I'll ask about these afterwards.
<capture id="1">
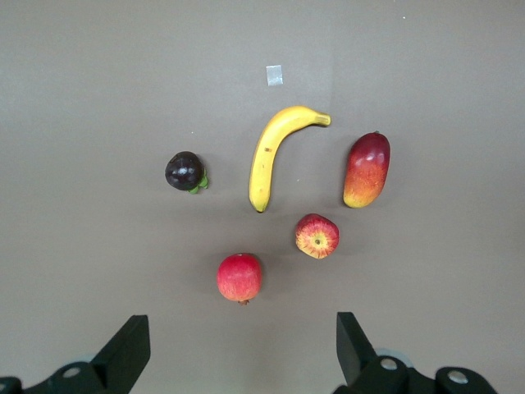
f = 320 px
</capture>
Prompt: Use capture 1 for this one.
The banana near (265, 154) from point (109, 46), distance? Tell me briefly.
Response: Just about 306 mm.

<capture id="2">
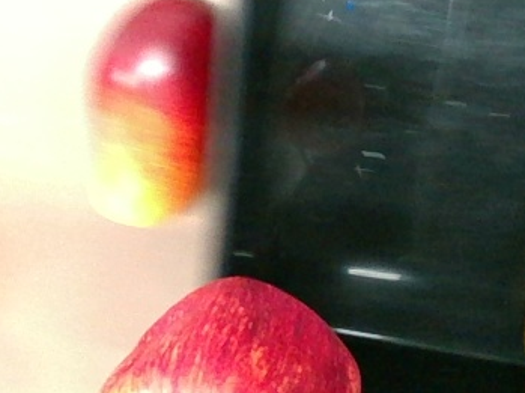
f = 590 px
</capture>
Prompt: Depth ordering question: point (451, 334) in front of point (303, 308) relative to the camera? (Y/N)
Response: N

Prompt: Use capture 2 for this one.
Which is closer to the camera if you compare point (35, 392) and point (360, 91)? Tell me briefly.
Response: Going with point (360, 91).

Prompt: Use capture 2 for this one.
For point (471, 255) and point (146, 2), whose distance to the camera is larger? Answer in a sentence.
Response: Point (471, 255) is farther.

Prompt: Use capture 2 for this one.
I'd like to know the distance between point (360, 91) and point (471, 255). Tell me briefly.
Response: roughly 113 mm

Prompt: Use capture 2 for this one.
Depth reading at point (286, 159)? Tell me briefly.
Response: 318 mm.

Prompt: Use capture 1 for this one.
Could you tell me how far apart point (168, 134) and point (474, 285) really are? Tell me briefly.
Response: 600 mm

